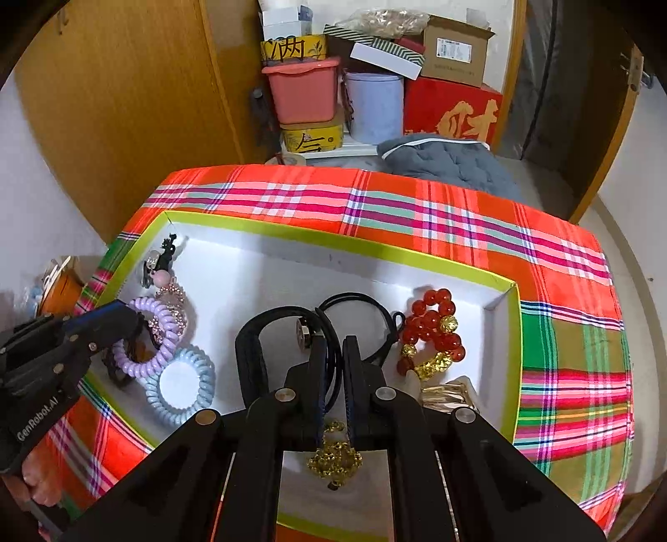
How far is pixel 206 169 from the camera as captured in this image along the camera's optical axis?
27.6 centimetres

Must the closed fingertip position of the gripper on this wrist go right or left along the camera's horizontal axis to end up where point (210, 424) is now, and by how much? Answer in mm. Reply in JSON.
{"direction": "left", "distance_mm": 37}

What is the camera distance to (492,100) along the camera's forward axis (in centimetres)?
63.9

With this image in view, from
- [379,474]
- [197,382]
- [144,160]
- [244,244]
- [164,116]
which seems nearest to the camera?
[379,474]

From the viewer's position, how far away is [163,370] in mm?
139

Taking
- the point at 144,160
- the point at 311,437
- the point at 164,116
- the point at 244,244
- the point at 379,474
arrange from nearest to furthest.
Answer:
1. the point at 311,437
2. the point at 379,474
3. the point at 244,244
4. the point at 164,116
5. the point at 144,160

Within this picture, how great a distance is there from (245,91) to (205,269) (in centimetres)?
59.5

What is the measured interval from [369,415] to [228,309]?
127 mm

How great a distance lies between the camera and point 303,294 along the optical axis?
16.7cm

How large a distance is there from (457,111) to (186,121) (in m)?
0.877

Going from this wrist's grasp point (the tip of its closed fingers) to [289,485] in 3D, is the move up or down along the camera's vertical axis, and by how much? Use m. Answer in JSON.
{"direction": "down", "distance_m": 0.073}

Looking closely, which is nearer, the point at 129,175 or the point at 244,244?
the point at 244,244

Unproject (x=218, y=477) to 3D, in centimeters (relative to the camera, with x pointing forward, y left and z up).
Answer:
(5.0, 3.2, -5.5)

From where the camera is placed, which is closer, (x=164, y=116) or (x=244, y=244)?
(x=244, y=244)

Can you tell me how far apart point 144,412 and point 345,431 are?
135mm

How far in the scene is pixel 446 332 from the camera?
11.9 cm

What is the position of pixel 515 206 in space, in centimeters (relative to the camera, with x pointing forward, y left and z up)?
(20.8, -19.0, 7.6)

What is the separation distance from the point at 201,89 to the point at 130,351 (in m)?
0.542

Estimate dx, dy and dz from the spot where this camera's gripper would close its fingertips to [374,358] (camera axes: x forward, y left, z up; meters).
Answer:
(0.010, -0.023, -0.008)

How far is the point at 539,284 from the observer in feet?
0.523

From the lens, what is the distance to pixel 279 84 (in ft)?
1.872

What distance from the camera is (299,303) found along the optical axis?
16.4 centimetres

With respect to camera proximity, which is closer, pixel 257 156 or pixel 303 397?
pixel 303 397

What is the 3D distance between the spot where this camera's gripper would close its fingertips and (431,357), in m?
0.055

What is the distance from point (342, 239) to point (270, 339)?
0.247ft

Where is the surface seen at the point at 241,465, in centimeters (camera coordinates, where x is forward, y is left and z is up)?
(4.6, 2.2, -4.4)

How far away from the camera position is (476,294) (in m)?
0.145
